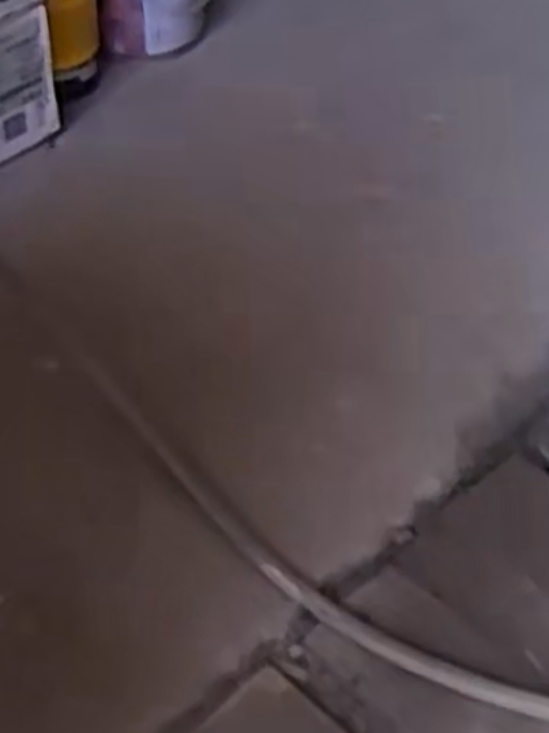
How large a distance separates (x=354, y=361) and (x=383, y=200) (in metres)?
0.235

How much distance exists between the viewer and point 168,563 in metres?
0.844

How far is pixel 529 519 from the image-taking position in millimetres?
888

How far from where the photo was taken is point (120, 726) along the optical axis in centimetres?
75.1

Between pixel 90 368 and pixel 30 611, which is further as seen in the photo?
pixel 90 368

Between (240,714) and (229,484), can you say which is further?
(229,484)

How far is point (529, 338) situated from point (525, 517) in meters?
0.198

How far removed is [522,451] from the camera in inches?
37.11

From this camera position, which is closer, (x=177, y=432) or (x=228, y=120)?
(x=177, y=432)

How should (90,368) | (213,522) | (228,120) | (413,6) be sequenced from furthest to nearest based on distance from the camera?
(413,6)
(228,120)
(90,368)
(213,522)

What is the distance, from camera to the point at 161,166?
1.189 metres

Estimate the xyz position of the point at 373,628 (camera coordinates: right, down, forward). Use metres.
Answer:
(0.072, 0.190, 0.800)

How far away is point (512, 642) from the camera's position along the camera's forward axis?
2.617 feet

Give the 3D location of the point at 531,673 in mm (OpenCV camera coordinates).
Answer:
(180, 215, 778)

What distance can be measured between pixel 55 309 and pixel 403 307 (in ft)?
1.093

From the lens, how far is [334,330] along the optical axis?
3.340 ft

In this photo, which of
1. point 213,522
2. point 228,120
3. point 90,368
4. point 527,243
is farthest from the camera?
point 228,120

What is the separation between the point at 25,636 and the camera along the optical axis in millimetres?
798

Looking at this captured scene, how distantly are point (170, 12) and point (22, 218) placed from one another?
1.116ft

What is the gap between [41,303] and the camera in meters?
1.019

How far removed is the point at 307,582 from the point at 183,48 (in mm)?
765

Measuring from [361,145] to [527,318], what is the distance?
1.025ft

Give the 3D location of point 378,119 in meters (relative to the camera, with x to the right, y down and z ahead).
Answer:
(0.121, -0.288, 1.253)
